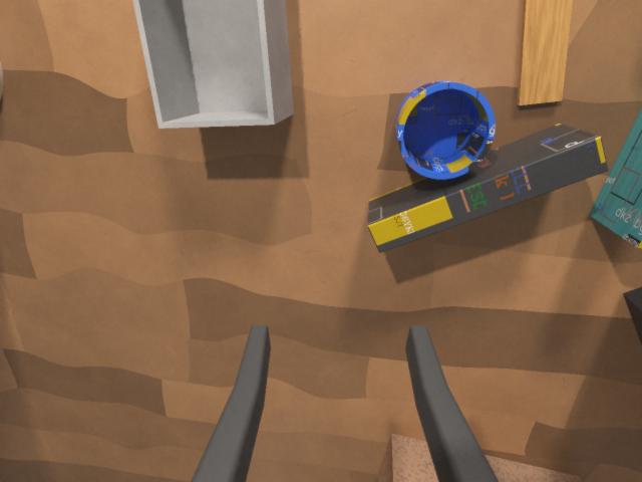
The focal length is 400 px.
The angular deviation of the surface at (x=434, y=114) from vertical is 90°.
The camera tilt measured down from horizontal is 65°.
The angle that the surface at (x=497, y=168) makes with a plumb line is 0°.
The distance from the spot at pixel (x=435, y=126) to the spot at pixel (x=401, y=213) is 68 millimetres.
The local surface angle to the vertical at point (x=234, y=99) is 90°.
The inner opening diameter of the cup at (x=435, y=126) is 47 millimetres.
